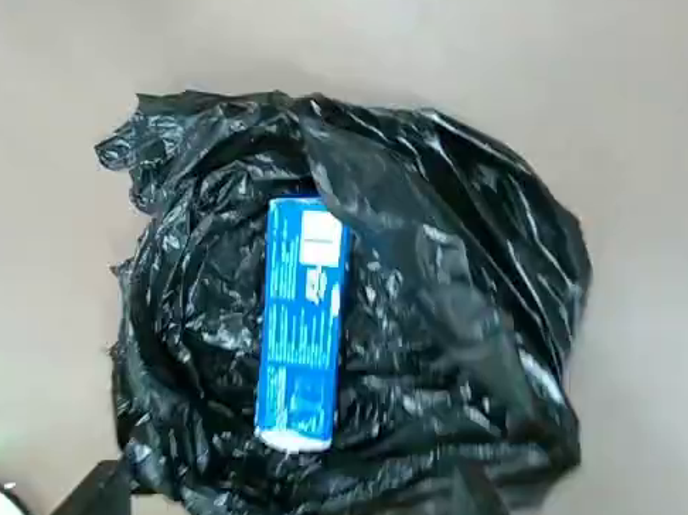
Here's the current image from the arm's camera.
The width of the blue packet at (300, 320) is 0.055 meters.
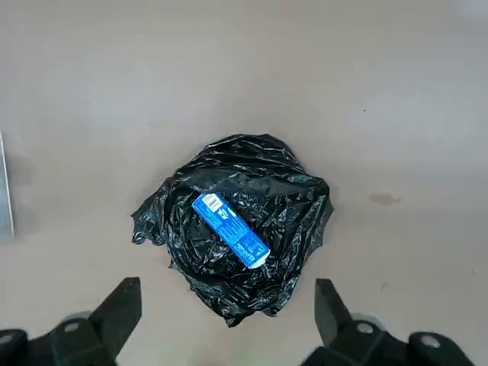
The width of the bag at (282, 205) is 0.332 meters.
